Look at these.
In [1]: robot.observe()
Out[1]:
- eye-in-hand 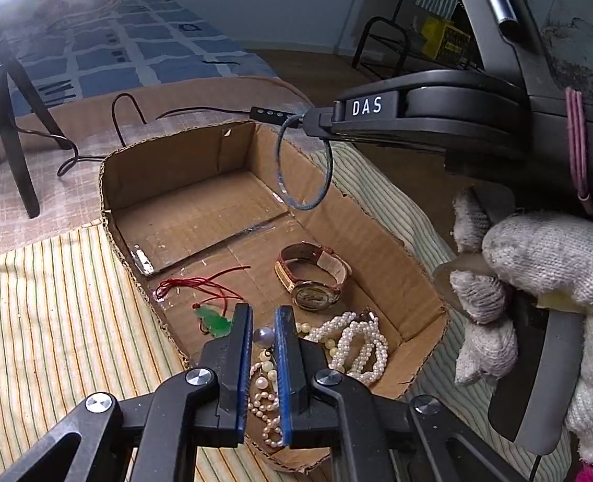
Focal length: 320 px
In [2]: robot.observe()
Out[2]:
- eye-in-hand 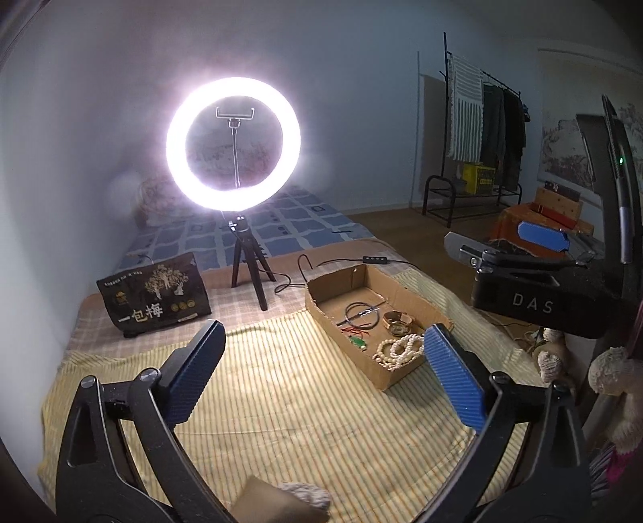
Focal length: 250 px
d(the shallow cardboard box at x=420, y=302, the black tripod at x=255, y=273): 35.2 centimetres
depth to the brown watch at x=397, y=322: 43.5 centimetres
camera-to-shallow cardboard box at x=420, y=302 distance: 45.4 centimetres
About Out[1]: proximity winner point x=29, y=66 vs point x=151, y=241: point x=151, y=241
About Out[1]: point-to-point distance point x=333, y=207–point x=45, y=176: 31.2 centimetres
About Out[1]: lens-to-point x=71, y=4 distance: 57.8 centimetres
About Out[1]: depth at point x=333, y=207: 28.4 centimetres
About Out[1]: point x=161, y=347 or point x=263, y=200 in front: point x=161, y=347
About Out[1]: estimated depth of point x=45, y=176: 27.3 centimetres
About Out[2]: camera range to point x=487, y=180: 194.4 centimetres
